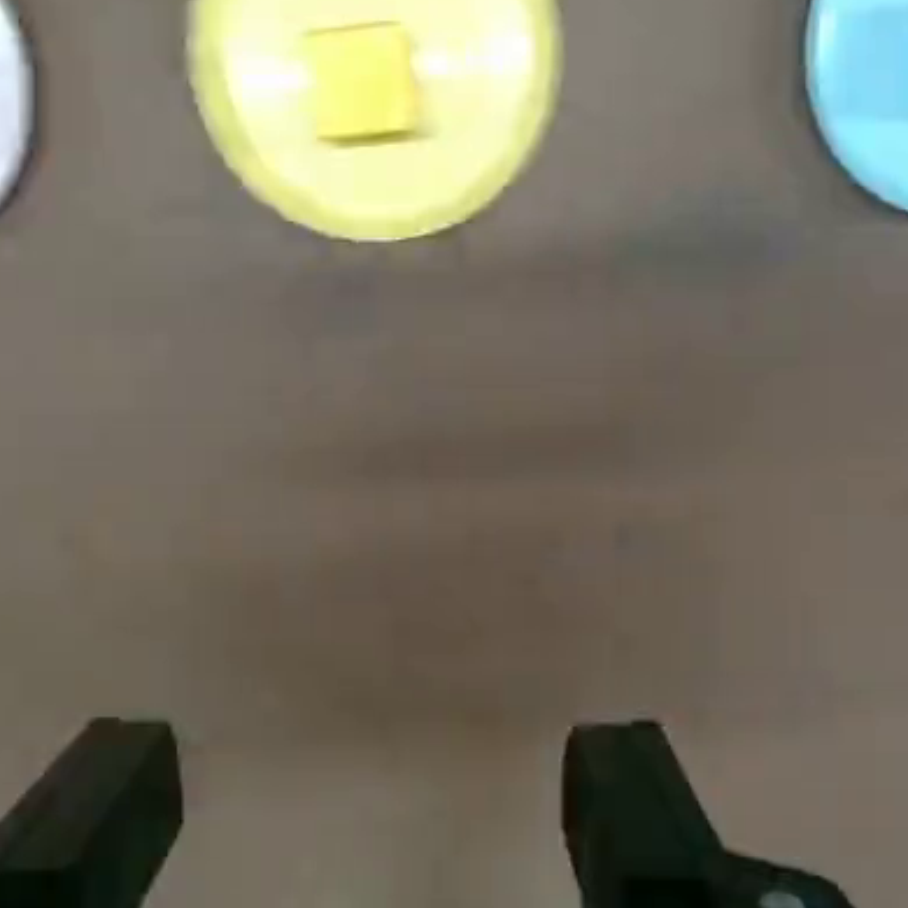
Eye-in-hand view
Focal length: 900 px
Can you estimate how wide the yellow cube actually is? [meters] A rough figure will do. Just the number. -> 0.05
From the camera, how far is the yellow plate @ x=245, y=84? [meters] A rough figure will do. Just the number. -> 0.47
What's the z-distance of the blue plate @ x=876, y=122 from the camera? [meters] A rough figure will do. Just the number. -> 0.48
